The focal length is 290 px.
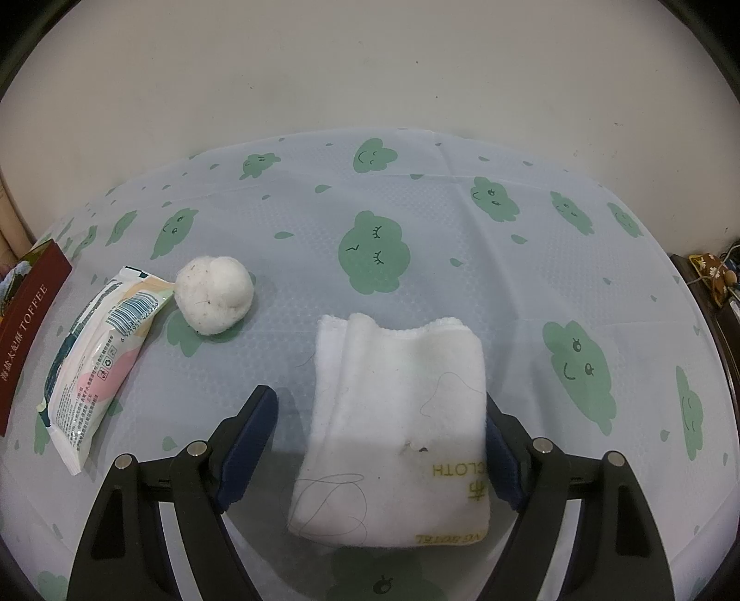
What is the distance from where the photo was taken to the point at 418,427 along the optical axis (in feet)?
0.28

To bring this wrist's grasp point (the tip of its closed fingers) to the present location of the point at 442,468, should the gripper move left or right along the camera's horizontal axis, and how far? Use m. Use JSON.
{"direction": "right", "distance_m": 0.022}

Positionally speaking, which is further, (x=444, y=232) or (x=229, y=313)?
(x=444, y=232)

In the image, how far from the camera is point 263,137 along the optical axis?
31.1 centimetres

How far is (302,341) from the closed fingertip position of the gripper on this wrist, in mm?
41

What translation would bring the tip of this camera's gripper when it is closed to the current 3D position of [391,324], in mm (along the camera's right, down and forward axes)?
(10, -31, 11)

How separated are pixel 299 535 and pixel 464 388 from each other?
0.239ft

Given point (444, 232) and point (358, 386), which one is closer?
point (358, 386)

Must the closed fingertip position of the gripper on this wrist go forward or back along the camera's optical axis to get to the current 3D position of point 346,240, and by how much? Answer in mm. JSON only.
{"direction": "forward", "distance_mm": 51}

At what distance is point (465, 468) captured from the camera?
0.08 m

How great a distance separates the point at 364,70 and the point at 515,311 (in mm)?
309

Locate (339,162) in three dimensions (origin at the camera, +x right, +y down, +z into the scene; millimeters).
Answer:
(-29, -149, 254)

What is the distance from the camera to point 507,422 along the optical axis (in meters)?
0.08

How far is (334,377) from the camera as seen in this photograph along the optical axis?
0.322ft

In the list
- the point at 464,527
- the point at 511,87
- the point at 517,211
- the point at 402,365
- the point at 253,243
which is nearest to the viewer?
the point at 464,527

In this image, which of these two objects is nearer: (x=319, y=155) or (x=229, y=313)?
(x=229, y=313)

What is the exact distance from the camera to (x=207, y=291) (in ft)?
0.41

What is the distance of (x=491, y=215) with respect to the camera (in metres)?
0.20

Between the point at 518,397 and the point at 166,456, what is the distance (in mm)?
167

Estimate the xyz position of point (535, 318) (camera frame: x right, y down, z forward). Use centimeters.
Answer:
(9.2, 0.3, 13.9)

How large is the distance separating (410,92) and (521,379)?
1.068ft

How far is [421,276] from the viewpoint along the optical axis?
0.16 meters

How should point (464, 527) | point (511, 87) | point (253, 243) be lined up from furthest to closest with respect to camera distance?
point (511, 87) → point (253, 243) → point (464, 527)

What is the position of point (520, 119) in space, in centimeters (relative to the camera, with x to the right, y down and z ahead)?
(19.2, -24.7, 26.3)

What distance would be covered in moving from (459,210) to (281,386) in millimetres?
175

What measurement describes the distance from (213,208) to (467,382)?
0.806ft

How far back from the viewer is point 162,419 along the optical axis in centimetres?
10.9
